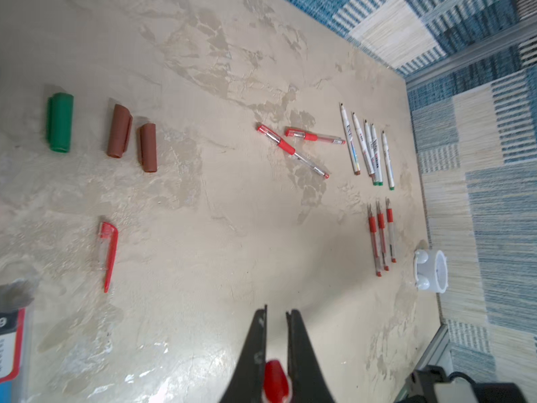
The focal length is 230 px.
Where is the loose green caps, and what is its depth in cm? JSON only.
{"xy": [60, 122], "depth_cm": 17.4}
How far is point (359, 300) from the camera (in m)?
0.410
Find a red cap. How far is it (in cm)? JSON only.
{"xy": [275, 382], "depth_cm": 7.8}
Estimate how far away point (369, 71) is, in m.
0.546
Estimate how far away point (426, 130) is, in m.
0.704
